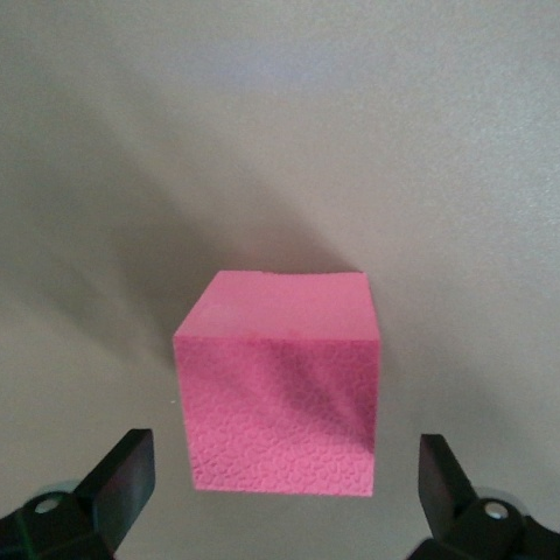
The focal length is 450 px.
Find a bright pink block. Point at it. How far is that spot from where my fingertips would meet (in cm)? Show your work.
Where the fingertips would meet: at (288, 455), depth ≈ 16.4 cm
Bright pink block: at (278, 350), depth ≈ 12.7 cm
Forward = object depth − fingertip depth = 12.7 − 16.4 = -3.7 cm
Right of the fingertips ≈ 0.0 cm
Down from the fingertips ≈ -4.4 cm
Total distance = √(forward² + right² + down²) = √((-3.7)² + 0.0² + (-4.4)²) = 5.7 cm
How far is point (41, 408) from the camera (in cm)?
21.2
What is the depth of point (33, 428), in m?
0.216
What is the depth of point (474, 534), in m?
0.095
